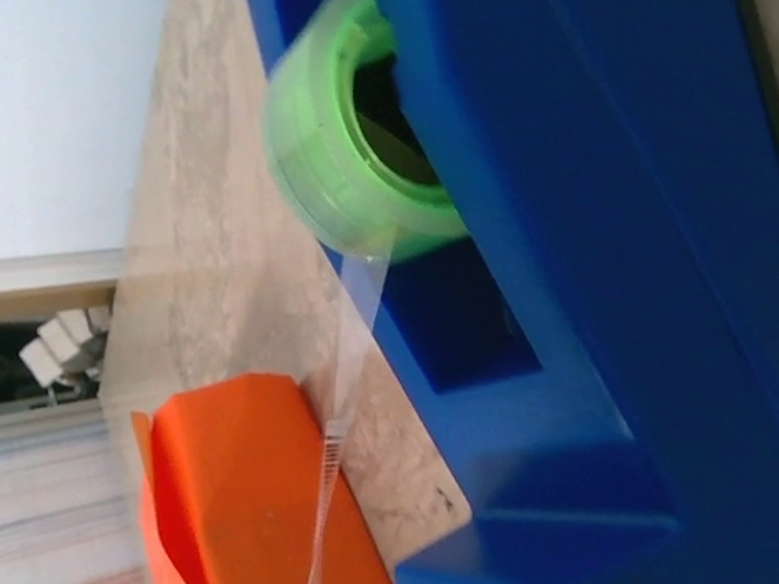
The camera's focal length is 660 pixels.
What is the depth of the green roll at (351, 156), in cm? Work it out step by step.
Physical size ≈ 3.8 cm
Edges: (304, 27), (390, 260)
Size in the image = √((390 − 304)² + (260 − 27)²) = 248 px
Depth = focal length × physical size ÷ size in the image = 660 × 3.8 ÷ 248 = 10.1 cm
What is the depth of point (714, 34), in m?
0.104
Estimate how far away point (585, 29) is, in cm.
9.5
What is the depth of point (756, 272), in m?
0.101
